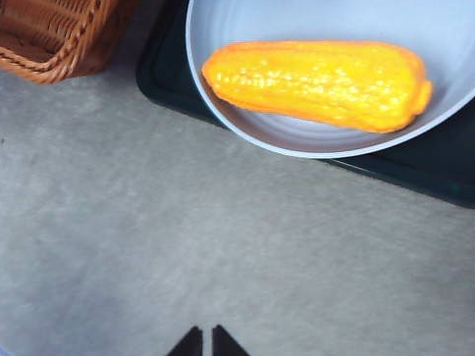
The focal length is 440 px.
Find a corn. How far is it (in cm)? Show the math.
Pixel: (315, 84)
Opposite edges: (202, 74), (432, 91)
Apparent size = √((432 − 202)² + (91 − 74)²) = 231 px
Actual size ≈ 13.7 cm
Depth = focal length × actual size / apparent size = 440 × 13.7 / 231 = 26.1 cm
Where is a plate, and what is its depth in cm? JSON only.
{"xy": [207, 58], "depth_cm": 30.3}
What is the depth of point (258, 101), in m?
0.275
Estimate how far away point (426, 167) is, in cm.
26.0
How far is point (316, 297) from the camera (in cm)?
27.3
